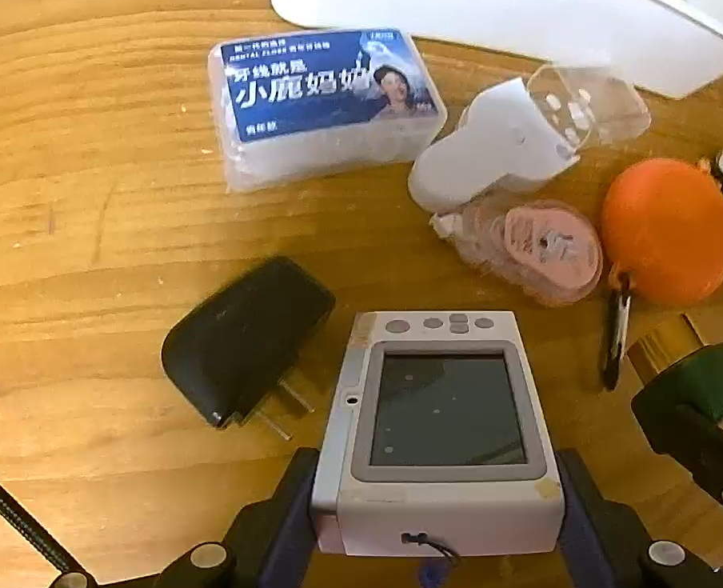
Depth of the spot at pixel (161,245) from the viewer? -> About 181 mm.
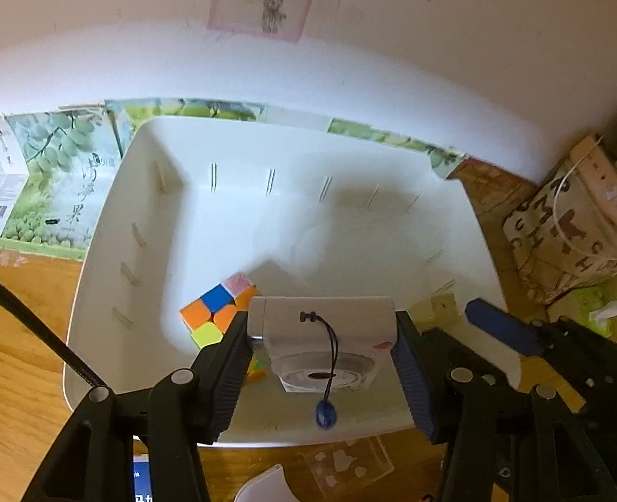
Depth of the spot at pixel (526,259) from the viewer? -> About 347 mm.
